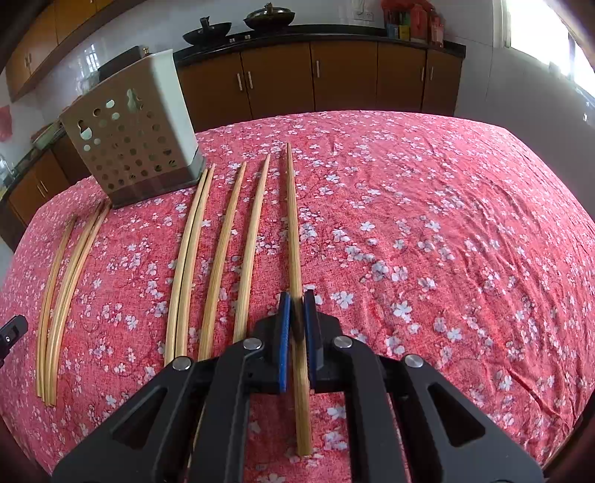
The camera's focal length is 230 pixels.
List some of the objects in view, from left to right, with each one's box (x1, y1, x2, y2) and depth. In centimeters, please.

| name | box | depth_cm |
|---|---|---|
| white plastic utensil basket | [60, 50, 204, 207] | 15.6 |
| brown wooden cabinet | [178, 53, 252, 132] | 102.0 |
| brown wooden cabinet | [241, 42, 314, 119] | 104.9 |
| brown wooden cabinet | [311, 40, 377, 111] | 106.0 |
| brown wooden cabinet | [376, 43, 426, 112] | 104.5 |
| brown wooden cabinet | [422, 50, 462, 116] | 103.9 |

